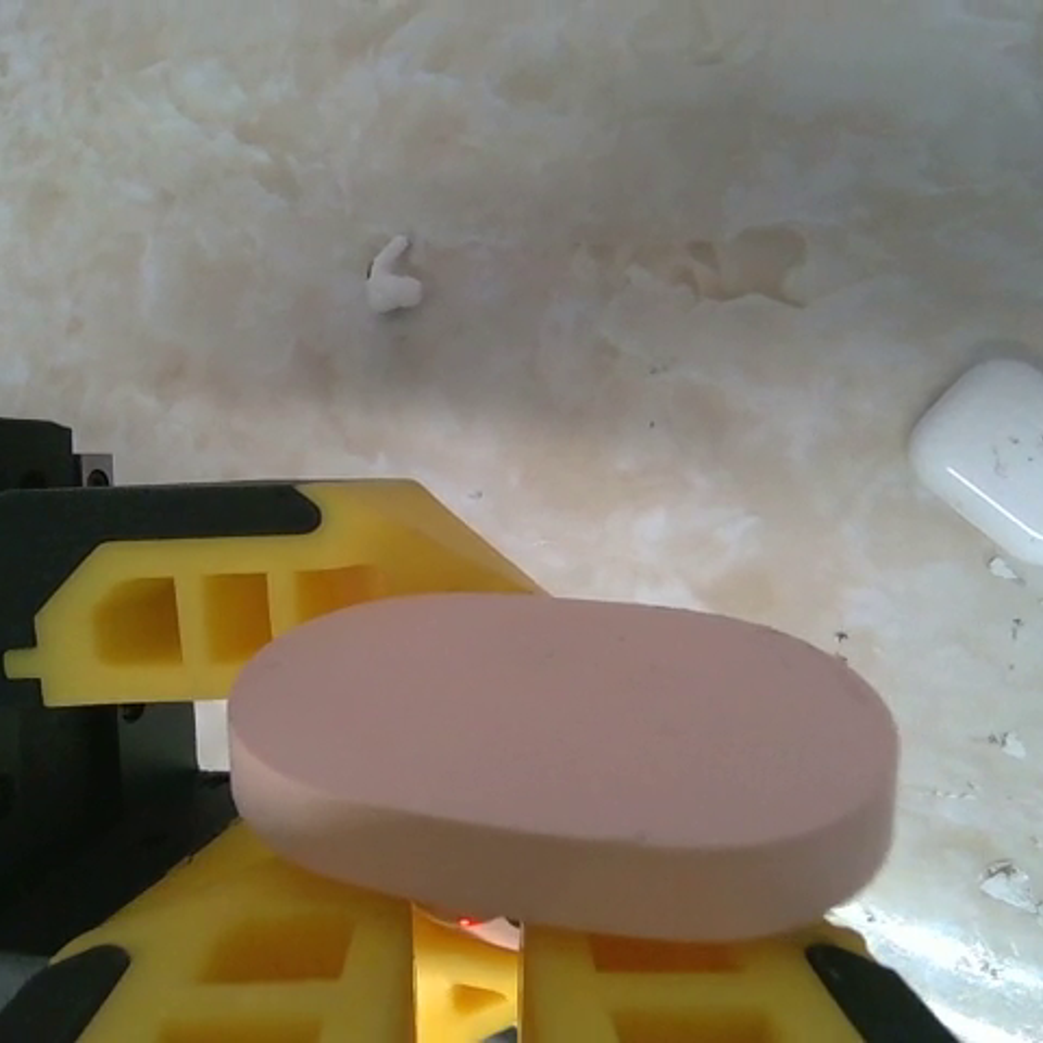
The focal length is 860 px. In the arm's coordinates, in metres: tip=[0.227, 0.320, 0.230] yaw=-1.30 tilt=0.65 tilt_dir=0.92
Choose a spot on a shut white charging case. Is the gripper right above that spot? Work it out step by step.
Shut white charging case: at (1031, 461)
Going straight down, the gripper lands at: (733, 662)
Offset right in the image: about 0.087 m
Offset up in the image: about 0.062 m
Image right, in the arm's axes = (cos(yaw), sin(yaw)) = (cos(-1.30), sin(-1.30)) = (0.267, -0.964)
Image up, in the arm's axes = (-sin(yaw), cos(yaw)) = (0.964, 0.267)
Move = offset right * image right + offset up * image up = 0.087 * (0.267, -0.964) + 0.062 * (0.964, 0.267) = (0.083, -0.067) m
Target = tip + move = (0.227, 0.320) + (0.083, -0.067) = (0.310, 0.253) m
Length of the move = sqrt(0.083^2 + (-0.067)^2) = 0.107 m
Lined up (within 0.02 m)? 0.107 >= 0.02, so no
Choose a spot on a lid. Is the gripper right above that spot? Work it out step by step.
Lid: at (563, 761)
Going straight down, the gripper lands at: (733, 662)
Offset right in the image: about 0.018 m, ignoring height (the point only appears left of the landing spot because of the viewpoint)
Offset up in the image: about 0.017 m, ignoring height (the point only appears below the landing spot because of the viewpoint)
Image right, in the arm's axes = (cos(yaw), sin(yaw)) = (cos(-1.30), sin(-1.30)) = (0.267, -0.964)
Image up, in the arm's axes = (-sin(yaw), cos(yaw)) = (0.964, 0.267)
Move = offset right * image right + offset up * image up = 0.018 * (0.267, -0.964) + 0.017 * (0.964, 0.267) = (0.021, -0.013) m
Target = tip + move = (0.227, 0.320) + (0.021, -0.013) = (0.248, 0.307) m
Length of the move = sqrt(0.021^2 + (-0.013)^2) = 0.025 m
Lined up (within 0.02 m)? 0.025 >= 0.02, so no
